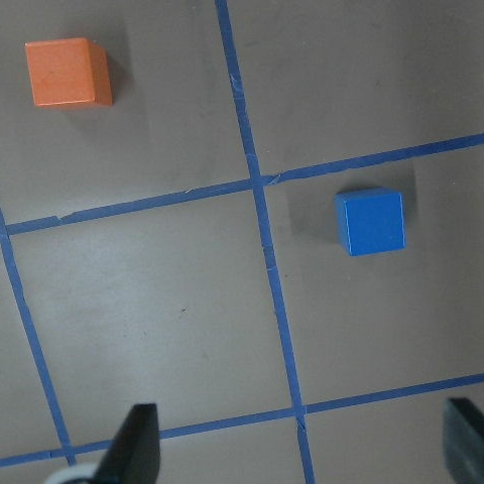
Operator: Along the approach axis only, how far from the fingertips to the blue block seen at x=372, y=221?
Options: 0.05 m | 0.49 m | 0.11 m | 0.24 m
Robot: 0.24 m
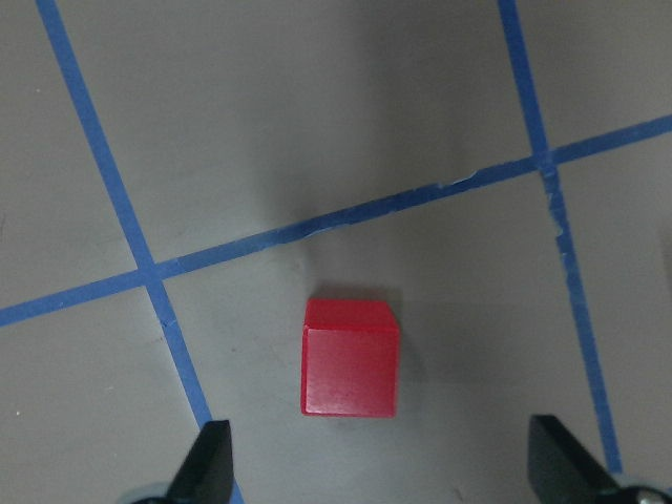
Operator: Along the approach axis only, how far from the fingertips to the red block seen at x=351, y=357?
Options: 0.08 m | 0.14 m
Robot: 0.08 m
